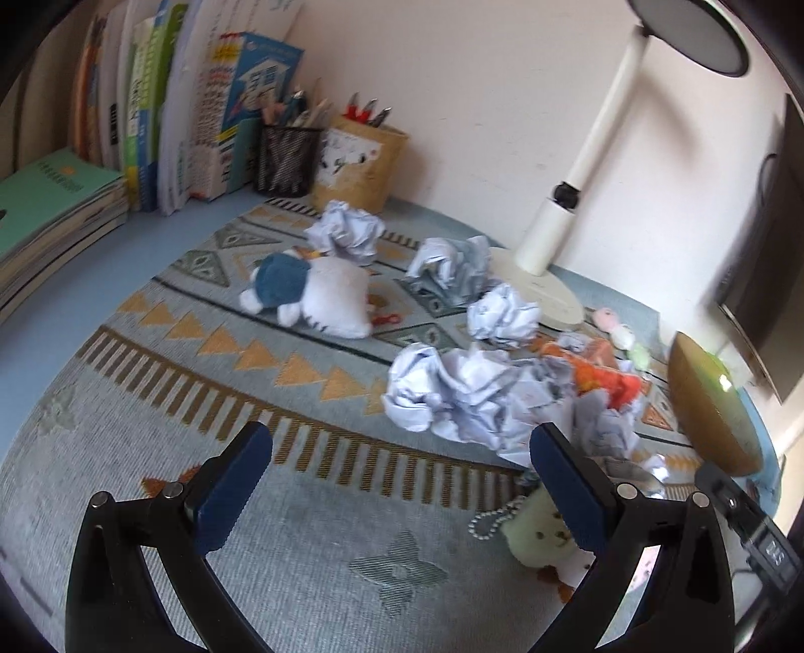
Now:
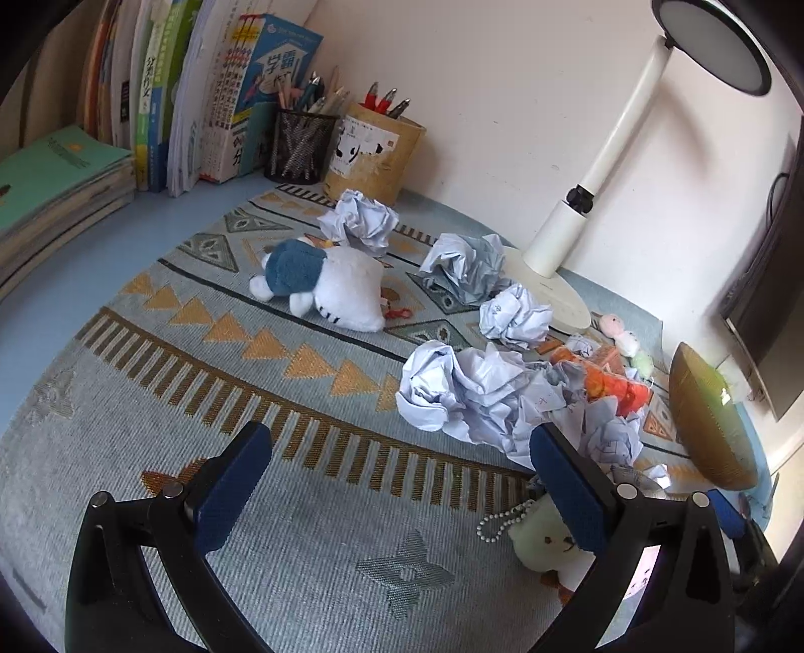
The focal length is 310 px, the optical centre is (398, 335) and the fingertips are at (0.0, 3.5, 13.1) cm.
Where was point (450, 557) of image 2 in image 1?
[442, 555]
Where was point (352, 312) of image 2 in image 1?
[338, 320]
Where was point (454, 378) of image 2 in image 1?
[438, 379]
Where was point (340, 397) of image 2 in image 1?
[330, 402]
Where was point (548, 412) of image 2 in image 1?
[536, 407]
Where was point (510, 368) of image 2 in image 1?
[494, 367]
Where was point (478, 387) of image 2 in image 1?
[462, 386]
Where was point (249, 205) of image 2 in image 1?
[239, 220]
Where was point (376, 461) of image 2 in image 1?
[366, 463]
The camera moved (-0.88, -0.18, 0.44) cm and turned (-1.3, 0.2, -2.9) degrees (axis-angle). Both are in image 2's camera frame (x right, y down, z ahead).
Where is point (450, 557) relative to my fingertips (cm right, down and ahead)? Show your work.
Match in image 1: (442, 555)
Lens distortion: too large to triangulate
Depth by eye ≈ 11.4 cm
Right of the camera ≈ 2.4 cm
Down from the camera ≈ 10.2 cm
Offset = (right, down, depth) - fingertips = (2.4, 10.2, 11.4) - (0.0, 3.5, 13.1) = (2.4, 6.7, -1.7) cm
Would closing now pinch that exact spot? no
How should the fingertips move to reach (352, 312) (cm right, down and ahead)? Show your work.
Match in image 1: (338, 320)
Lens distortion: small
Without the rotation = (338, 320) rotated by (1.3, -0.2, 2.9) degrees = (338, 310)
Disparity in x = 338 - 352 = -14 px
Pixels from centre = 338 - 398 = -60 px
Depth = (focal length * move right - pixels from centre * move ahead) / disparity = (310 * (-0.88) - (-60) * 0.44) / (-14) = (-272.8 - (-26.4)) / (-14) = -246.4 / (-14) = 17.6 cm
Right of the camera = (x - centre x) * depth / focal length = (352 - 398) * 17.6 / 310 = -2.6 cm
Down from the camera = (y - centre y) * depth / focal length = (312 - 335) * 17.6 / 310 = -1.3 cm
Offset = (right, down, depth) - fingertips = (-2.6, -1.3, 17.6) - (0.0, 3.5, 13.1) = (-2.6, -4.8, 4.5) cm
Would closing now pinch that exact spot? no
